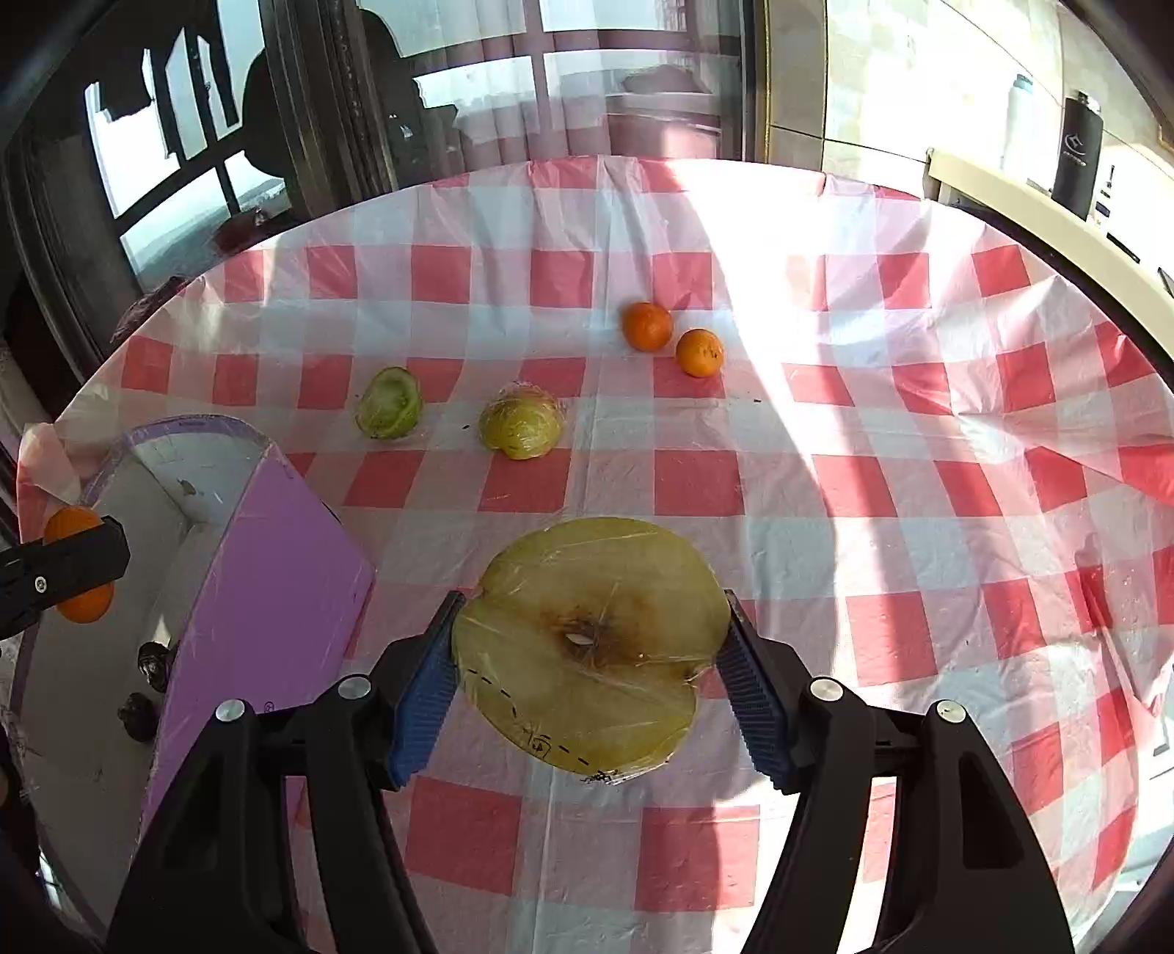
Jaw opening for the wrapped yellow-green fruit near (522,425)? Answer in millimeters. Maybe 57 mm.
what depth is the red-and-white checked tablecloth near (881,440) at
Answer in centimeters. Somewhere near 29.9 cm.
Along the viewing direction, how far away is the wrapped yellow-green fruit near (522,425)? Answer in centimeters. About 30.2 cm from the camera.
